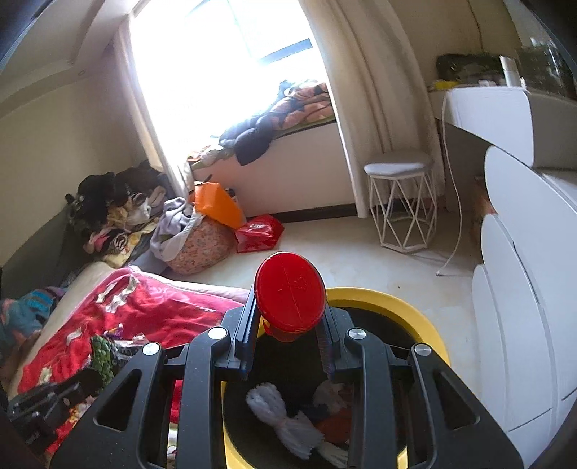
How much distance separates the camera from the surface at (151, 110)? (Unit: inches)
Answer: The depth is 55.5 in.
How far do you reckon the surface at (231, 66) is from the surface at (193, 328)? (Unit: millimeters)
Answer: ~2415 mm
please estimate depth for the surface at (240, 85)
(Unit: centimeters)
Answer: The surface at (240, 85) sits about 184.6 cm away.
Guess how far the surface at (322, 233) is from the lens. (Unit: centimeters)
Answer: Looks like 144.5 cm.
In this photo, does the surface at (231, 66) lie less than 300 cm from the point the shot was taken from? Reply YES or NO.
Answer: YES.
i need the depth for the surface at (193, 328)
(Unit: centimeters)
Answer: Maybe 32.5 cm.
